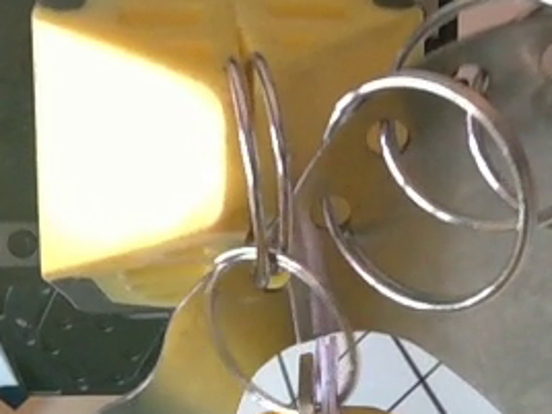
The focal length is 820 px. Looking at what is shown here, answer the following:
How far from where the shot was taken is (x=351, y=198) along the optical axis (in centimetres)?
9.7

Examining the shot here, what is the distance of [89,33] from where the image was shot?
0.095 meters

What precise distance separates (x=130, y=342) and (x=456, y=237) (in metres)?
0.172

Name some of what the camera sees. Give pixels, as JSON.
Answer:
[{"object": "thin pale key", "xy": [307, 400]}]

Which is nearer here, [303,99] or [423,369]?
[303,99]

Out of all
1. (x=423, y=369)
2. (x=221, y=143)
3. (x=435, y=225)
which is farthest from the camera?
(x=423, y=369)

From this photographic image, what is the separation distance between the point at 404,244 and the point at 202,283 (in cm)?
2.7

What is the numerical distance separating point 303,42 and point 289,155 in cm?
1.8

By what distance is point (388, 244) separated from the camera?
10.4cm

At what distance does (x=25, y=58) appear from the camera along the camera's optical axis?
0.153 metres

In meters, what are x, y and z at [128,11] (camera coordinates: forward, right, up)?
(0.104, -0.019, 0.025)

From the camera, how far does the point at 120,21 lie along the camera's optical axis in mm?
98

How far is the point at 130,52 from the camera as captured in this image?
0.298ft

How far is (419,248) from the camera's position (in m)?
0.107

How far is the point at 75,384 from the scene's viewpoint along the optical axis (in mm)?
272

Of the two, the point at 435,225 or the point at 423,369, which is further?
the point at 423,369

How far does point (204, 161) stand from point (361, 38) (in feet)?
0.089

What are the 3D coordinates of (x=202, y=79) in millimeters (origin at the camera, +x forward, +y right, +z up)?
(85, -8, 13)
